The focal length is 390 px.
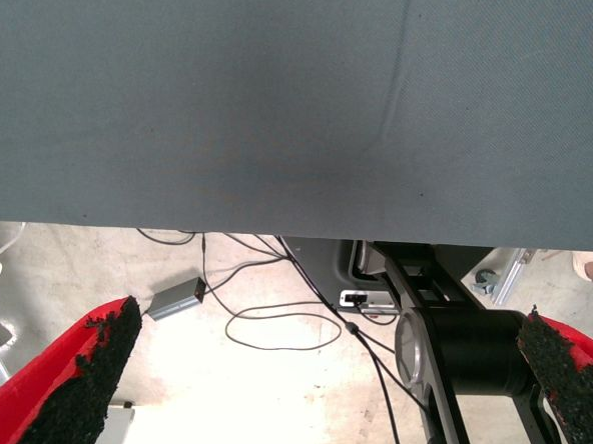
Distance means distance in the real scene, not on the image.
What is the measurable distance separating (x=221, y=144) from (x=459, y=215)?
6.29 inches

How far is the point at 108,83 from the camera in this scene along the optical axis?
20.1 cm

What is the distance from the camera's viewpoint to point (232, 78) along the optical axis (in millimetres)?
203

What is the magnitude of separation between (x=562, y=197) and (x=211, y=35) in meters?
0.237

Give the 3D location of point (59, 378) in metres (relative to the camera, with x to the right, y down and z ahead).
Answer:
(-0.040, 0.027, 0.066)

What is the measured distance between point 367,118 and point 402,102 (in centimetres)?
2.0

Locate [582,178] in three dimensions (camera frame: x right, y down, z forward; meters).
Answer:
(0.182, -0.028, 0.247)

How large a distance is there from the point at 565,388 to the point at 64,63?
0.238 m

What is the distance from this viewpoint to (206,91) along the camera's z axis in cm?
20.6

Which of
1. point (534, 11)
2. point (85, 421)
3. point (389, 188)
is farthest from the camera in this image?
point (389, 188)

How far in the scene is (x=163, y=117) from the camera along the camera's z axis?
213 mm

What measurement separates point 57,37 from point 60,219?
0.112 metres

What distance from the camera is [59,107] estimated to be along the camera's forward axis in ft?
0.684

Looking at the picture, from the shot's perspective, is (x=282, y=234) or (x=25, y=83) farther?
(x=282, y=234)

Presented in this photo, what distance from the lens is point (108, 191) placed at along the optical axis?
0.779ft

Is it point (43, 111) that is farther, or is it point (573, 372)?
point (43, 111)

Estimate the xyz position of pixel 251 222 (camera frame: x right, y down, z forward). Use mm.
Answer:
(-29, 0, 254)

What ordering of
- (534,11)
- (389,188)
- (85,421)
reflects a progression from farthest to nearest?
(389,188) > (534,11) > (85,421)

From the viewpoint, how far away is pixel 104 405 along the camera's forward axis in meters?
0.077

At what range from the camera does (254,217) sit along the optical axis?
0.251 m

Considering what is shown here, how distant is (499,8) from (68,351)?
223 millimetres

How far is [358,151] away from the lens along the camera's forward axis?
22.9 centimetres

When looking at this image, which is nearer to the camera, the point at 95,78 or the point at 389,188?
the point at 95,78
